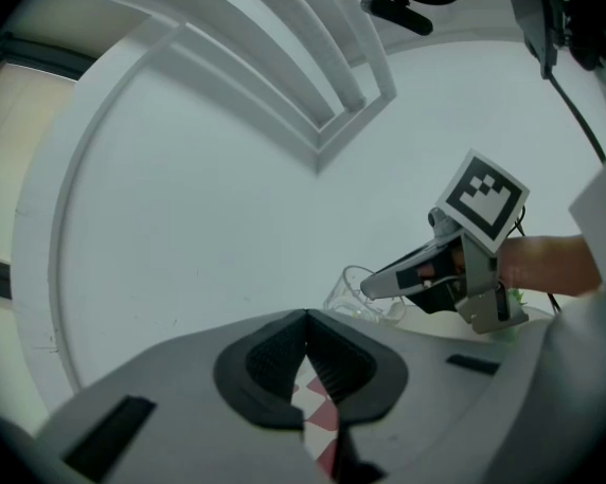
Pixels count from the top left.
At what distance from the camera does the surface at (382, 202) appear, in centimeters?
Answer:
62.4 centimeters
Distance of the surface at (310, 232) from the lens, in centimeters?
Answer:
80.7 centimeters
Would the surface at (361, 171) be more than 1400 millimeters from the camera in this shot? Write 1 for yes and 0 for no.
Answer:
0
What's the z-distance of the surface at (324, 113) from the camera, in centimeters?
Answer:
80.1 centimeters
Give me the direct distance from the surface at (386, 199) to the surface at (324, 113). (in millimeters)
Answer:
668 millimeters
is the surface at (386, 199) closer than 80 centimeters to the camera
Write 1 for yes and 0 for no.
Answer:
1
